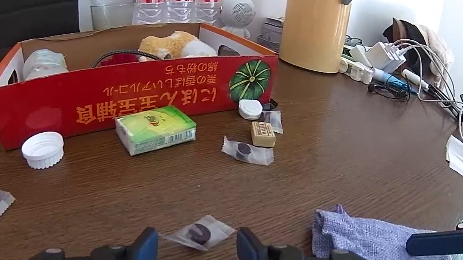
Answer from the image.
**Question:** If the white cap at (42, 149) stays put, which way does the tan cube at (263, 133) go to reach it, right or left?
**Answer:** left

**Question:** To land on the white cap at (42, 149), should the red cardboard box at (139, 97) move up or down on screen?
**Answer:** down

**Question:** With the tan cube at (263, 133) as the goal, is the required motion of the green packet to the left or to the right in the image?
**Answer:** right

